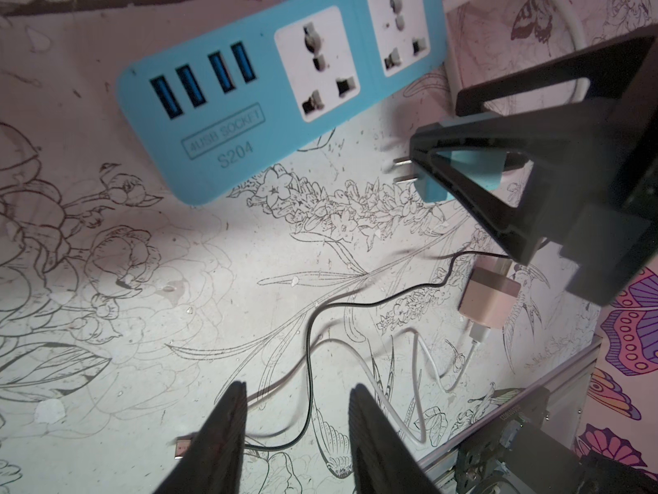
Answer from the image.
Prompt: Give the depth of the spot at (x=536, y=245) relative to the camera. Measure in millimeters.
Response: 132 millimeters

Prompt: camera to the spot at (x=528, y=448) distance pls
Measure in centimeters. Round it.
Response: 37 centimeters

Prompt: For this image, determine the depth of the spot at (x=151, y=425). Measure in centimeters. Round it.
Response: 14 centimeters

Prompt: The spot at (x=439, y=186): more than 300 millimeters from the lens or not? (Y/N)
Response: N

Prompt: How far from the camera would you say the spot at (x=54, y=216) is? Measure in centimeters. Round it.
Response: 10 centimeters

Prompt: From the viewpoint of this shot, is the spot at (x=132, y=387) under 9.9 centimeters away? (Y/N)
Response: N

